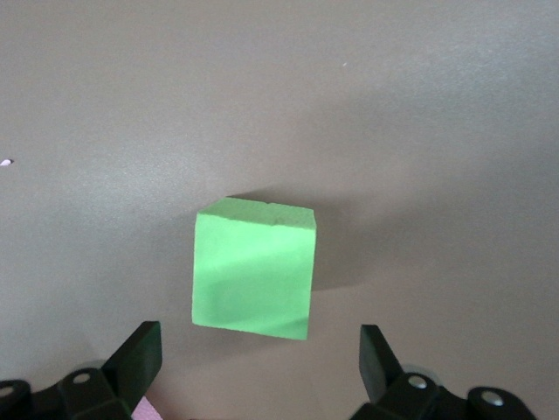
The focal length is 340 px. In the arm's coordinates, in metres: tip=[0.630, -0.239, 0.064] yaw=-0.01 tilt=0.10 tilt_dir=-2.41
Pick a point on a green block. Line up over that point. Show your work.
Green block: pixel (253, 278)
Where the gripper would land: (263, 331)
Offset right in the picture ≈ -0.004 m
Offset up in the picture ≈ 0.028 m
Picture right, in the arm's axes = (cos(yaw), sin(yaw)) = (cos(-0.01), sin(-0.01)) = (1.000, -0.010)
Picture up, in the arm's axes = (-sin(yaw), cos(yaw)) = (0.010, 1.000)
Move = offset right · picture right + offset up · picture up = -0.004 · (1.000, -0.010) + 0.028 · (0.010, 1.000) = (-0.004, 0.028) m
New position = tip + move = (0.630, -0.239) + (-0.004, 0.028) = (0.626, -0.211) m
Distance to move = √((-0.004)² + 0.028²) = 0.028 m
Lined up before the move (within 0.02 m)? 0.028 ≥ 0.02, so no
